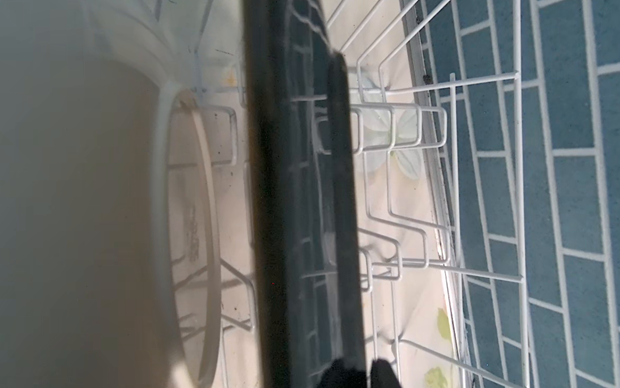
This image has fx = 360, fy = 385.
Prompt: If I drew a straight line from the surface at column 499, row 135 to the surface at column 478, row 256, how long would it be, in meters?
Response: 0.146 m

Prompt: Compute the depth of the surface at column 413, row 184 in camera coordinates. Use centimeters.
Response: 35.9 cm

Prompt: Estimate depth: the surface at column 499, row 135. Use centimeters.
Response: 36.7 cm

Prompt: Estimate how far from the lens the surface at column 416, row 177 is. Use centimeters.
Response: 35.9 cm

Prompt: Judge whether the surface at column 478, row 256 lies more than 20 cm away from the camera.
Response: Yep

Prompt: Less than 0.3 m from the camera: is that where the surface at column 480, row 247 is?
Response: Nope

